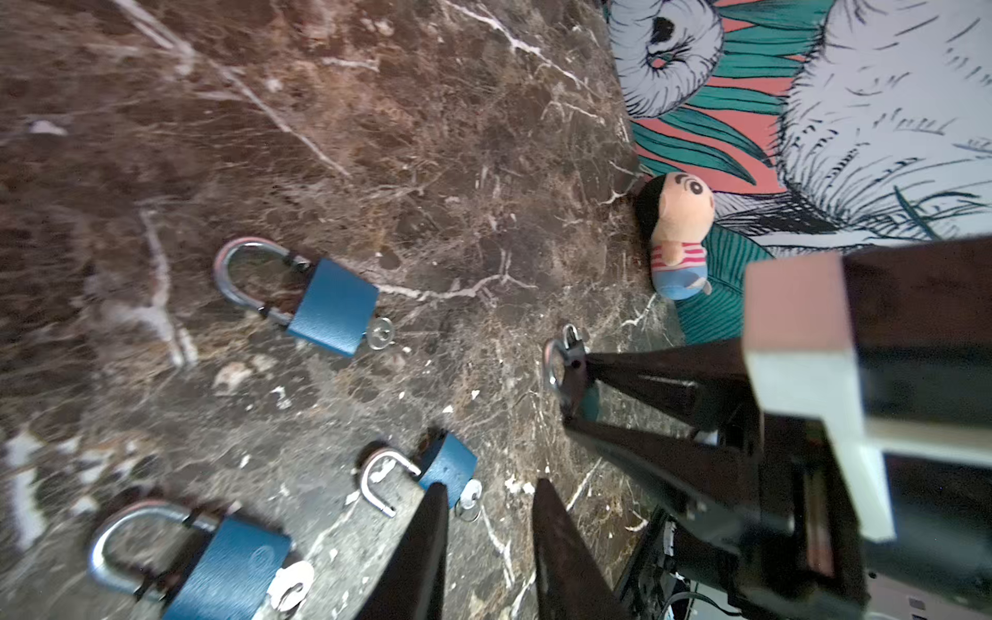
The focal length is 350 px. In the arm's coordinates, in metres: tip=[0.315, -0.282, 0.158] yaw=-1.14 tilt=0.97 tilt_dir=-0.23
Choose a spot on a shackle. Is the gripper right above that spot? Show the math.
Shackle: pixel (125, 579)
Spot straight below the gripper: (311, 445)
Offset right in the image ≈ -0.067 m
Offset up in the image ≈ -0.042 m
Image right, in the arm's axes = (cos(yaw), sin(yaw)) = (cos(-1.14), sin(-1.14)) = (0.418, -0.909)
Image up, in the arm's axes = (-sin(yaw), cos(yaw)) = (0.909, 0.418)
Move = offset right · image right + offset up · image up = -0.067 · (0.418, -0.909) + (-0.042) · (0.909, 0.418) = (-0.066, 0.043) m
Goal = tip + move = (0.315, -0.282) + (-0.066, 0.043) = (0.249, -0.239) m
Length of the move = √((-0.066)² + 0.043²) = 0.079 m
Lined up (within 0.02 m)? 0.079 ≥ 0.02, so no
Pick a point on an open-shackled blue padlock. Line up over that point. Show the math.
Open-shackled blue padlock: pixel (336, 308)
Spot straight below the gripper: (311, 445)
Offset right in the image ≈ -0.001 m
Offset up in the image ≈ 0.071 m
Image right, in the arm's axes = (cos(yaw), sin(yaw)) = (cos(-1.14), sin(-1.14)) = (0.418, -0.909)
Image up, in the arm's axes = (-sin(yaw), cos(yaw)) = (0.909, 0.418)
Move = offset right · image right + offset up · image up = -0.001 · (0.418, -0.909) + 0.071 · (0.909, 0.418) = (0.064, 0.031) m
Goal = tip + move = (0.315, -0.282) + (0.064, 0.031) = (0.379, -0.251) m
Length of the move = √(0.064² + 0.031²) = 0.071 m
Already lined up (within 0.02 m)? 0.071 ≥ 0.02, so no
